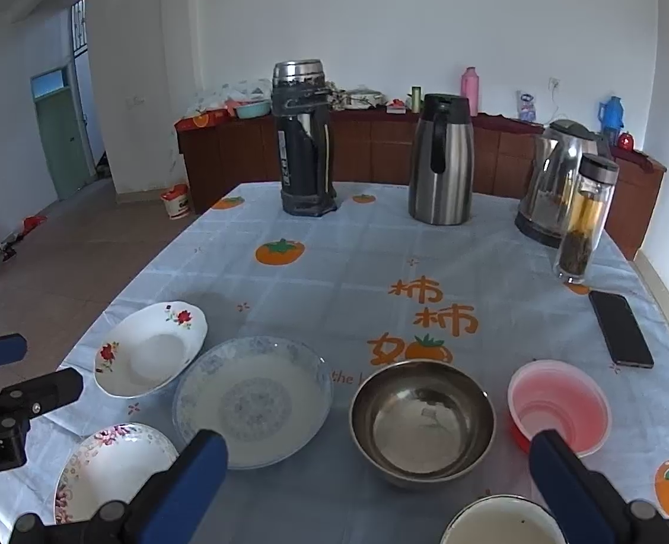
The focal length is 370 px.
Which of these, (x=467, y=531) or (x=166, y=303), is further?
(x=166, y=303)

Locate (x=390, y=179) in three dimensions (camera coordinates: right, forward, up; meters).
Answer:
(0.373, 2.444, 0.650)

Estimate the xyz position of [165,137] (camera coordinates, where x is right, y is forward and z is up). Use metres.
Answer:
(-1.729, 3.242, 1.410)

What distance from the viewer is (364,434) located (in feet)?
0.960

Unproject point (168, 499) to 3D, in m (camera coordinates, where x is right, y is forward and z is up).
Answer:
(-0.044, 0.070, -0.054)

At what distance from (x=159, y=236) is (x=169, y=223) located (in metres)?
0.253

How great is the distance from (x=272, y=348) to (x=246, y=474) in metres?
0.157

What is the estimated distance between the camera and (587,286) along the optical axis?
0.515 m

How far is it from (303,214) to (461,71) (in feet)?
7.240

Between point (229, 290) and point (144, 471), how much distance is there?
1.038ft

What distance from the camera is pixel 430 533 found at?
0.240 m

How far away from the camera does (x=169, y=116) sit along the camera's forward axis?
309.3 centimetres

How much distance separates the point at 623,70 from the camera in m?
1.719

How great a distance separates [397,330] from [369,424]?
174 mm

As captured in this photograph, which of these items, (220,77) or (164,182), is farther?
(164,182)

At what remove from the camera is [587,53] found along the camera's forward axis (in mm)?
1789

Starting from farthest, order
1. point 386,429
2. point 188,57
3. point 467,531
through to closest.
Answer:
point 188,57 → point 386,429 → point 467,531

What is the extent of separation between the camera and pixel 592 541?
5.0 cm

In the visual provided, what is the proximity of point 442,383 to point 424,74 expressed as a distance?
2623 millimetres

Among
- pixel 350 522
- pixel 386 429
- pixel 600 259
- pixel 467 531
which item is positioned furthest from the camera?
pixel 600 259

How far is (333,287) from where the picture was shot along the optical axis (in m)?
0.551

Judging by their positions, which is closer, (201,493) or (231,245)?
(201,493)

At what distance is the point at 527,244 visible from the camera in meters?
0.638
